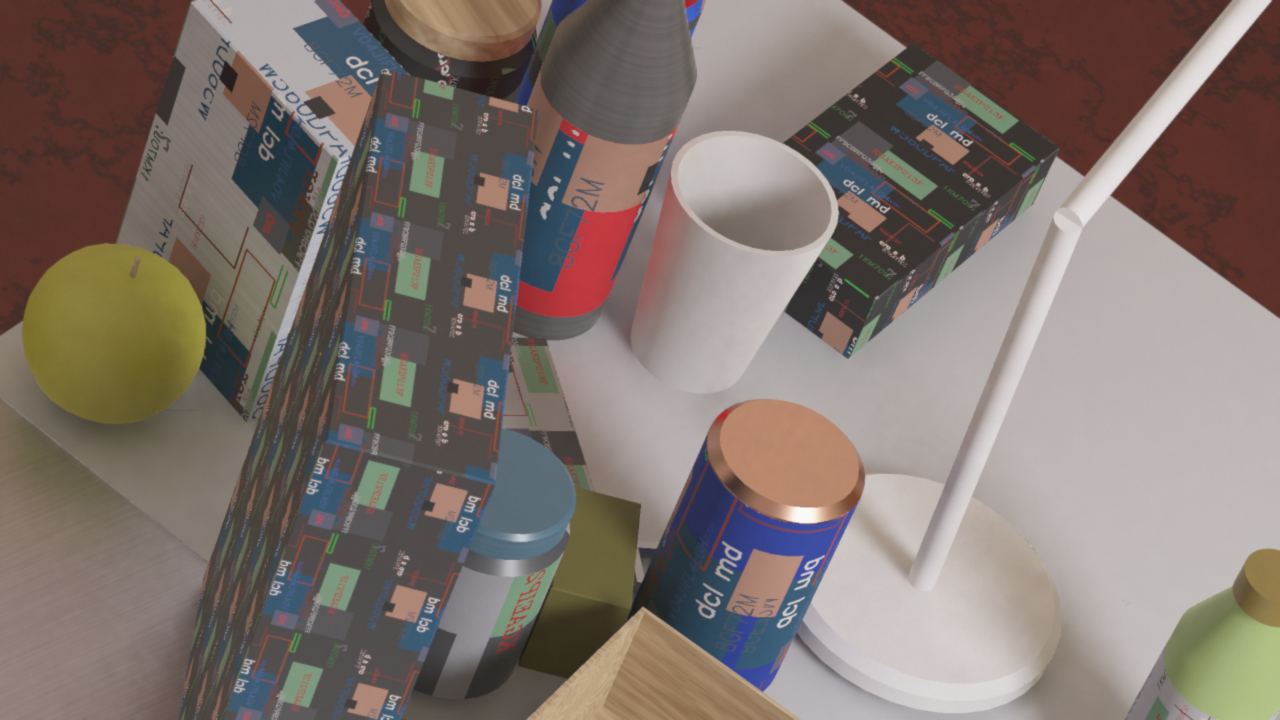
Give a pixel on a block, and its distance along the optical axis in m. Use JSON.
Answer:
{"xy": [586, 586], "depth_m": 2.038}

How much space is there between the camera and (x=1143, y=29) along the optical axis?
12.526 ft

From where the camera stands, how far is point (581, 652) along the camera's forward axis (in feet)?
6.75

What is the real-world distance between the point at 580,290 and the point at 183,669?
0.28 metres

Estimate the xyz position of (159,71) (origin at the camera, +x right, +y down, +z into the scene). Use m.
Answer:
(-0.328, -0.197, 3.469)

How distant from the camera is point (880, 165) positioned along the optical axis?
228.8 centimetres

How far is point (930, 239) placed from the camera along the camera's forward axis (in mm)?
2263

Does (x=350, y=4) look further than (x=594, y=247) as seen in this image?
Yes

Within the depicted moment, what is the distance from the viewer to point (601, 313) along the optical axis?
2.22 m

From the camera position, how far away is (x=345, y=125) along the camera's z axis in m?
2.03

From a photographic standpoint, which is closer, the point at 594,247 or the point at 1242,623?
the point at 1242,623

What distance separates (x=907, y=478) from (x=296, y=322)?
14.06 inches

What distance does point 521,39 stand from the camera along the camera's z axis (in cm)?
217.9

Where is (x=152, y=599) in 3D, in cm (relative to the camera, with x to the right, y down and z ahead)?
(-19.5, 9.6, 203.5)

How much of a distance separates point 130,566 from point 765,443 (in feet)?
0.85

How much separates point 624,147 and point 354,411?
41.9 cm

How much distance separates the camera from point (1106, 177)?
76.14 inches

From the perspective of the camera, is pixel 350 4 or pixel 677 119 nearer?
pixel 677 119

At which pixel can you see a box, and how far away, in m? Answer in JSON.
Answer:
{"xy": [909, 192], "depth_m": 2.281}
